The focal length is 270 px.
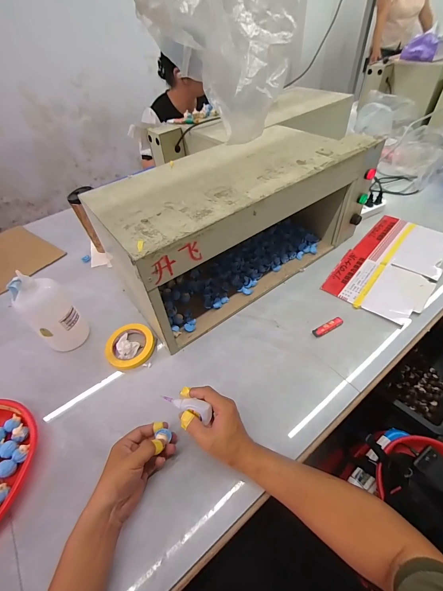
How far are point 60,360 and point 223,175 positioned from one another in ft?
1.844

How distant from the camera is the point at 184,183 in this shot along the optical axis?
0.575 m

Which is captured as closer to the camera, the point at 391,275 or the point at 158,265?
the point at 158,265

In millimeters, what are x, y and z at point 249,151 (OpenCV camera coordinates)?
(69, -350, 658)

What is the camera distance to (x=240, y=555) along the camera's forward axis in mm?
464

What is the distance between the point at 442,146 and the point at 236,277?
93.6 centimetres

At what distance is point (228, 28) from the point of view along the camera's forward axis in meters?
0.341

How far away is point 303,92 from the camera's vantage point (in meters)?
1.001

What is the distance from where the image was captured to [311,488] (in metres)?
0.397

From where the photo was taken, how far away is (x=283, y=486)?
40.5 centimetres

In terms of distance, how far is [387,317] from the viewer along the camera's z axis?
635mm

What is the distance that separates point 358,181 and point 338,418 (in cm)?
55.7

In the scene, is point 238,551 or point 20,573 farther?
point 238,551

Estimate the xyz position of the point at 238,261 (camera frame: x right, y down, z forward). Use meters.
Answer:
(0.050, -0.097, 0.779)

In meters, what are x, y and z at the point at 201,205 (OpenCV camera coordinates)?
(-0.038, -0.170, 0.509)

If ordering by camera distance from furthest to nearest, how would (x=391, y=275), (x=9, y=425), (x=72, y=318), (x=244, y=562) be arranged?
1. (x=391, y=275)
2. (x=72, y=318)
3. (x=9, y=425)
4. (x=244, y=562)

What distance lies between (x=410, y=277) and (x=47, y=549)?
92.4 centimetres

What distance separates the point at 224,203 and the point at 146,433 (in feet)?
1.433

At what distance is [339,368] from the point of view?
561 millimetres

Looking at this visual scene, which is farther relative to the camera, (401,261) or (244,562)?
(401,261)

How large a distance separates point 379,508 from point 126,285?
27.60 inches

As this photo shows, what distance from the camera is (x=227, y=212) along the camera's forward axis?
485mm

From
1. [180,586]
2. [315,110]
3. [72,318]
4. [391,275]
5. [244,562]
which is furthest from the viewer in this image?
[315,110]
